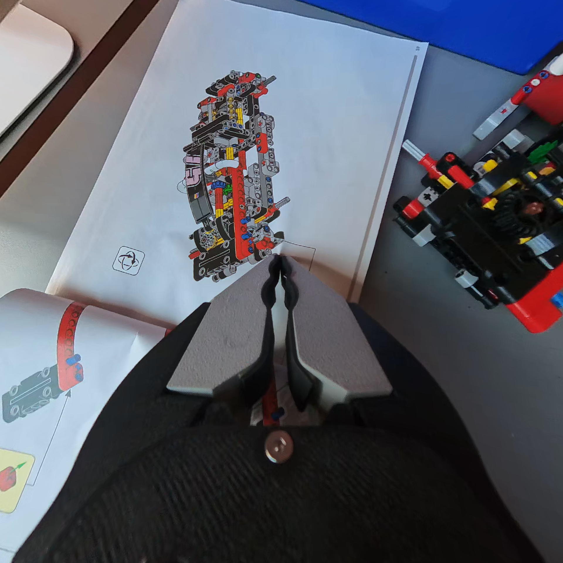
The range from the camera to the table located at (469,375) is fourteen centimetres.
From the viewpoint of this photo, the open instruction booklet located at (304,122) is seventeen centimetres away.
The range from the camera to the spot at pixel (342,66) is eighteen centimetres.
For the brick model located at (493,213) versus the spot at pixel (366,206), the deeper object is the spot at pixel (366,206).
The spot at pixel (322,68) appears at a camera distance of eighteen centimetres.
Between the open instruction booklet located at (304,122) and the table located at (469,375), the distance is twenty centimetres.
